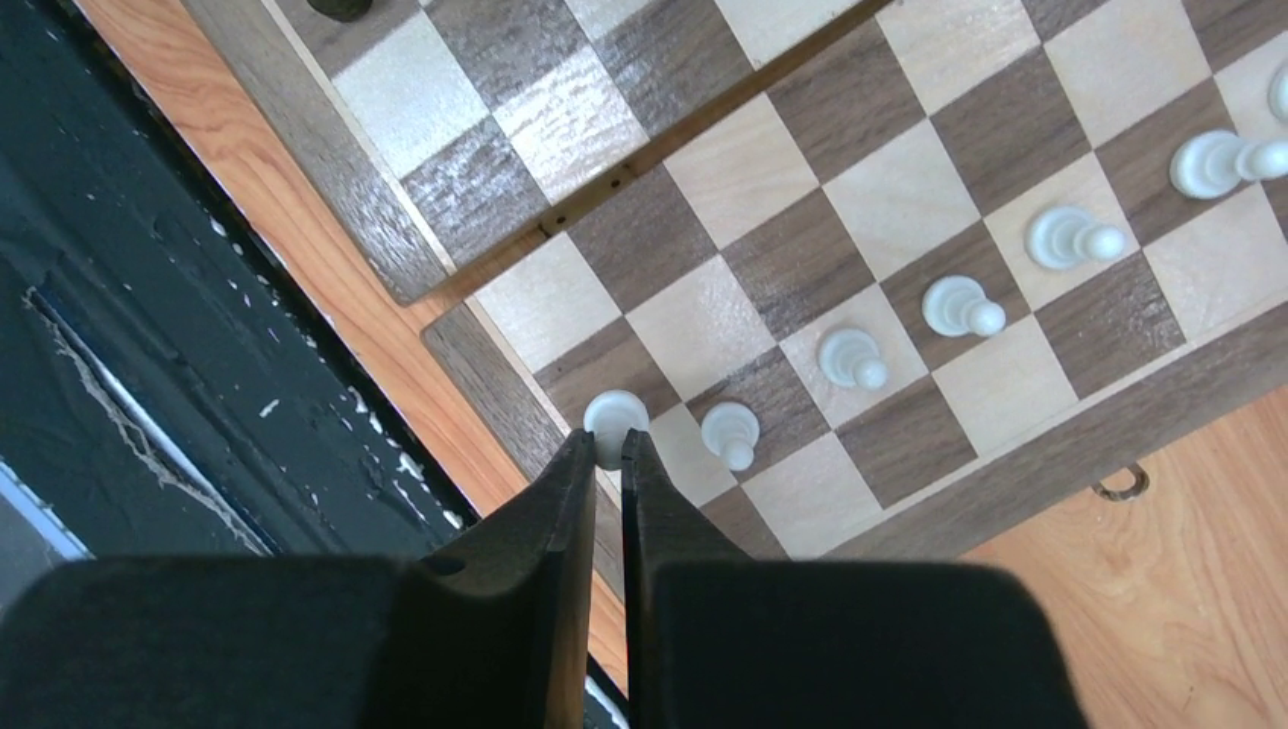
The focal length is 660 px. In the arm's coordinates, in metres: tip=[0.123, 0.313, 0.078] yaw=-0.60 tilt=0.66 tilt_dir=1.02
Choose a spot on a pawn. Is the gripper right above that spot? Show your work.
Pawn: at (959, 312)
Spot straight below the gripper: (621, 408)
Gap right in the image ≈ 0.085 m
Gap up in the image ≈ 0.029 m
Image right, in the arm's axes = (cos(yaw), sin(yaw)) = (cos(-0.60), sin(-0.60)) = (0.825, -0.565)
Image up, in the arm's axes = (-sin(yaw), cos(yaw)) = (0.565, 0.825)
Move = gap right * image right + gap up * image up = 0.085 * (0.825, -0.565) + 0.029 * (0.565, 0.825) = (0.087, -0.024) m
New position = tip + move = (0.123, 0.313) + (0.087, -0.024) = (0.210, 0.289) m
Length of the move = sqrt(0.087^2 + (-0.024)^2) = 0.090 m
Lined up (within 0.02 m)? 0.090 >= 0.02, so no
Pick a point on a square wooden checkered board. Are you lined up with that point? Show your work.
Square wooden checkered board: at (981, 113)
Spot straight below the gripper: (621, 408)
Gap right in the image ≈ 0.090 m
Gap up in the image ≈ 0.077 m
Image right, in the arm's axes = (cos(yaw), sin(yaw)) = (cos(-0.60), sin(-0.60)) = (0.825, -0.565)
Image up, in the arm's axes = (-sin(yaw), cos(yaw)) = (0.565, 0.825)
Move = gap right * image right + gap up * image up = 0.090 * (0.825, -0.565) + 0.077 * (0.565, 0.825) = (0.118, 0.013) m
New position = tip + move = (0.123, 0.313) + (0.118, 0.013) = (0.241, 0.326) m
Length of the move = sqrt(0.118^2 + 0.013^2) = 0.119 m
Lined up (within 0.02 m)? 0.119 >= 0.02, so no
